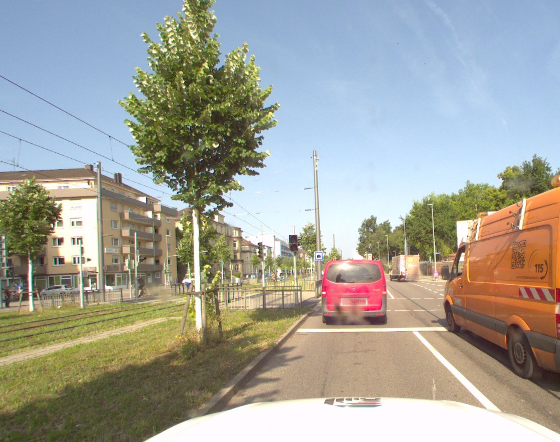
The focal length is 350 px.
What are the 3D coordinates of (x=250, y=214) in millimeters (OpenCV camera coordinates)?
(-1832, -380, 25654)

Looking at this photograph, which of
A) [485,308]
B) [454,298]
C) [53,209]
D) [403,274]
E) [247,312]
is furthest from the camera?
[403,274]

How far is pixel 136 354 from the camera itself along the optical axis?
6478mm

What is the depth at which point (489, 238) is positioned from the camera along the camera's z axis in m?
5.47

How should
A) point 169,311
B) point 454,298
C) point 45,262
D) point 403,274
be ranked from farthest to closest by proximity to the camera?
1. point 45,262
2. point 403,274
3. point 169,311
4. point 454,298

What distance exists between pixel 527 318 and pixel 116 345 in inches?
301

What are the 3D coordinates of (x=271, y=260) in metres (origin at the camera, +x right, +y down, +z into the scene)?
(-1.25, 8.40, 75.22)

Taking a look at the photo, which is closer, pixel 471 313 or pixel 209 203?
pixel 471 313

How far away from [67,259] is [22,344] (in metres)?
54.0

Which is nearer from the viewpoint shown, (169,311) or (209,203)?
(209,203)

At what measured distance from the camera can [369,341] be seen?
23.2ft

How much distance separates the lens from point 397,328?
27.1 ft

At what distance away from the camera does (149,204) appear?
70565mm

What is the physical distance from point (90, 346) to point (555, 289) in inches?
332

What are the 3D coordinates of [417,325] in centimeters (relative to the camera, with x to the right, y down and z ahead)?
(376, 277, 859)

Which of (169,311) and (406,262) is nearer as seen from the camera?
(169,311)

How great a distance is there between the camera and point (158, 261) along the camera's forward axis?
6989 cm

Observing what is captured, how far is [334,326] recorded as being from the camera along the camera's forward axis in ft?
29.7

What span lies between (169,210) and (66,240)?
19499 millimetres

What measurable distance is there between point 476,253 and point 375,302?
3338 mm

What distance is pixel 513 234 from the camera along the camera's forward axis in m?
4.54

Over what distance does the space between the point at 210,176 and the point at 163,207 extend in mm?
67971

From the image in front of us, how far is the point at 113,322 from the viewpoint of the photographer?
1271cm
